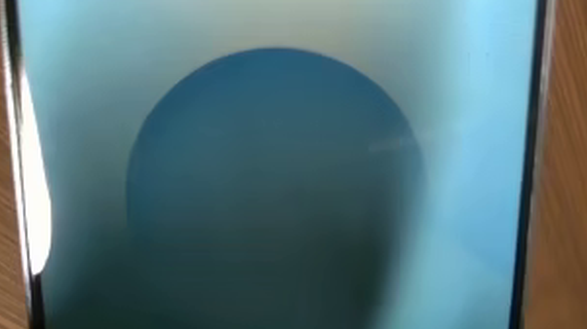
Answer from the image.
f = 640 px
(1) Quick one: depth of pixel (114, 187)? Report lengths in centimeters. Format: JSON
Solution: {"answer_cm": 7.8}
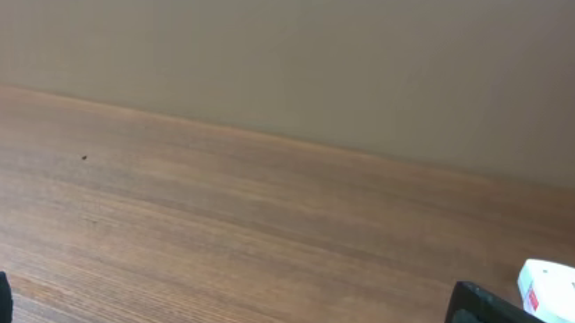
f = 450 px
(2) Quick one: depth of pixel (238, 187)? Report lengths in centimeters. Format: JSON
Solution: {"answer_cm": 51.2}
